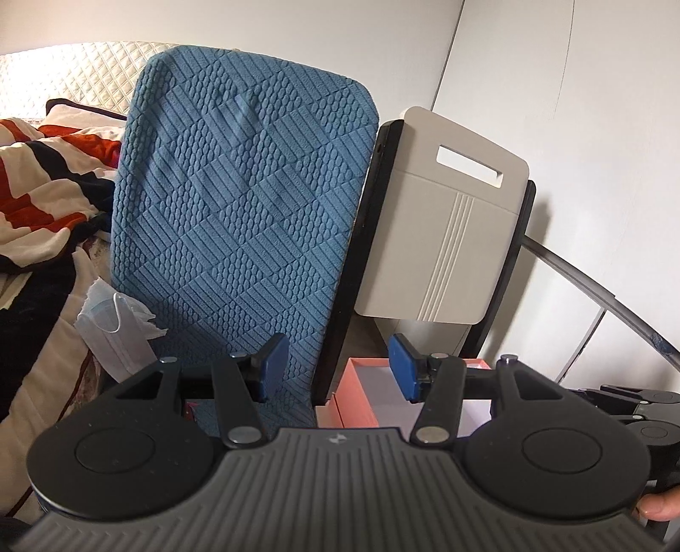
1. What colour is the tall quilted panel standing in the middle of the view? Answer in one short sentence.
The quilted panel is blue.
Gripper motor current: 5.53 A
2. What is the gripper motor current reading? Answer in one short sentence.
The gripper motor current is 5.53 A.
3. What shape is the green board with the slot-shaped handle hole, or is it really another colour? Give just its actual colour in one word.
Beige
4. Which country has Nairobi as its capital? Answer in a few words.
Kenya
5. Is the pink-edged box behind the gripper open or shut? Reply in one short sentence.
The box is open at the top.
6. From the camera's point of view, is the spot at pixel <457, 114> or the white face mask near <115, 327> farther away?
spot at pixel <457, 114>
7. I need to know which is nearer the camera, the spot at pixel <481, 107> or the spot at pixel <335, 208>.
spot at pixel <335, 208>
